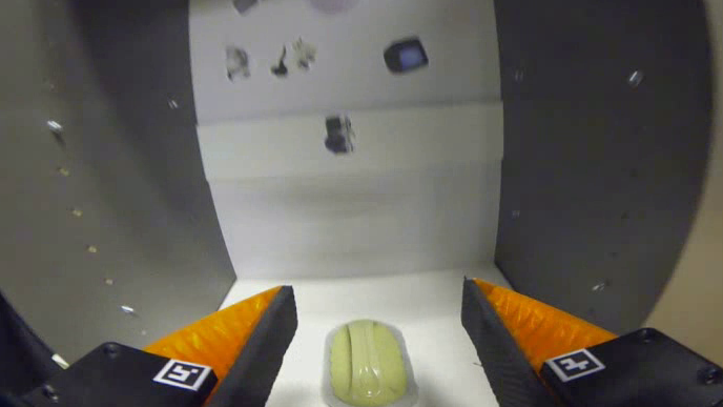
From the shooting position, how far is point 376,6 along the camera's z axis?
31.2 cm

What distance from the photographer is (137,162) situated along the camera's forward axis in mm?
252

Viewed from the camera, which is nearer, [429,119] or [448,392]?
[448,392]

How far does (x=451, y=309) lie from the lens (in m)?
0.36

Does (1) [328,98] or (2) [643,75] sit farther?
(1) [328,98]

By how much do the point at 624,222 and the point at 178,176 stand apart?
39.0 centimetres

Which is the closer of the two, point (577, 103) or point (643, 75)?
point (643, 75)

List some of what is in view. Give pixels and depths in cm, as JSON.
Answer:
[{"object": "white cabinet", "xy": [369, 218], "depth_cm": 40.8}]

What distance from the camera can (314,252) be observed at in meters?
0.43

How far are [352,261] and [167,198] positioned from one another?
9.28 inches

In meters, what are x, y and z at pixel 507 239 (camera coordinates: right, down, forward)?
(0.171, 0.054, 0.385)

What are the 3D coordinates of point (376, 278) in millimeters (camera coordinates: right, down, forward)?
(19, 111, 436)

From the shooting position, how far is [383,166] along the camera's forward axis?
38.3 cm

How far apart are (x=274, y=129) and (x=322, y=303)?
0.766ft

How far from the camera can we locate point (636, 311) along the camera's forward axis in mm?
160

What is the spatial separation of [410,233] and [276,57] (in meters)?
0.28

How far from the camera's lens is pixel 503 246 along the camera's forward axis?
0.40 metres

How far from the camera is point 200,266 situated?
1.159ft
